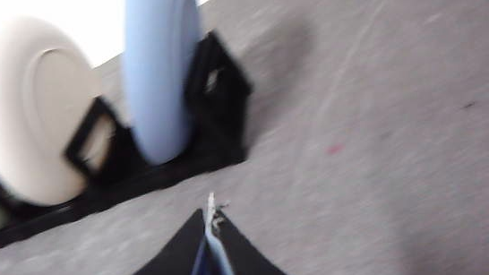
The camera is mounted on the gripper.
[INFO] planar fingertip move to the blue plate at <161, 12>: 3.4 centimeters left, then 5.3 centimeters up
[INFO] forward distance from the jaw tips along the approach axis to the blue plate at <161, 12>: 18.6 centimeters
